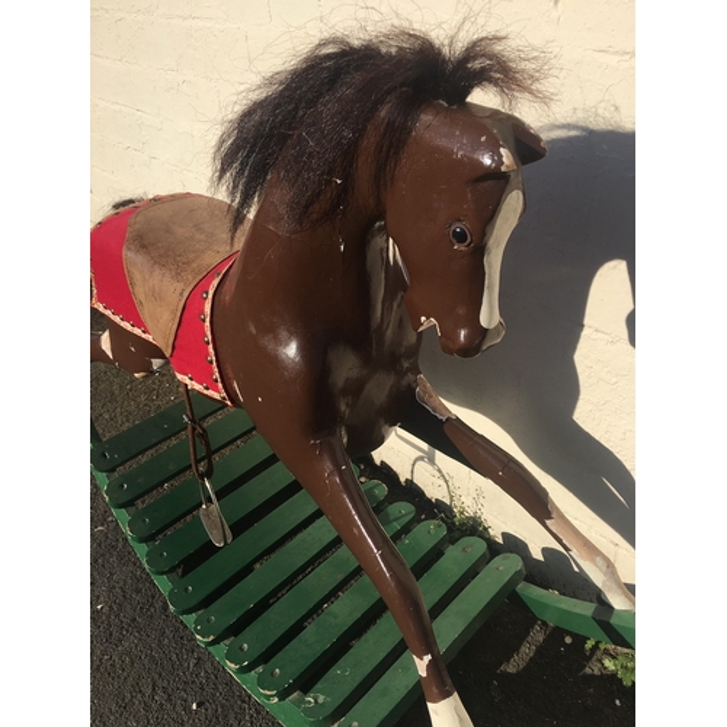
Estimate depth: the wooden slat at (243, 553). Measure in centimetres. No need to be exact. 163 centimetres
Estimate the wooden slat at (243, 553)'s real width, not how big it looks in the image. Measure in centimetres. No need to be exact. 5 centimetres
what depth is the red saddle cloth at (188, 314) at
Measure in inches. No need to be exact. 54 inches
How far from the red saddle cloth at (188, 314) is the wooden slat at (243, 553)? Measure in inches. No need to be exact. 18 inches
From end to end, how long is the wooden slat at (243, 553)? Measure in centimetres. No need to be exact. 37 centimetres
